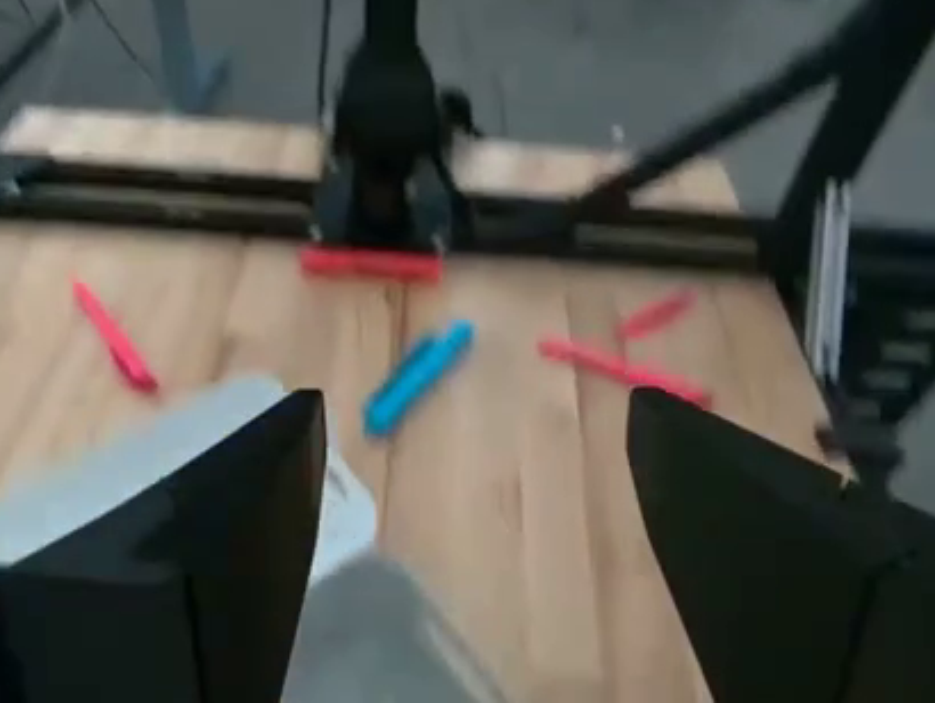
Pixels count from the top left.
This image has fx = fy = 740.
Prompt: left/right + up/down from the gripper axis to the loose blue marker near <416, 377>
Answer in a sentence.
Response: It's 12 mm to the left and 186 mm down in the gripper's frame.

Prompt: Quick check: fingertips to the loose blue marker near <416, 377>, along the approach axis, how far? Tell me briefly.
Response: Something like 398 mm.

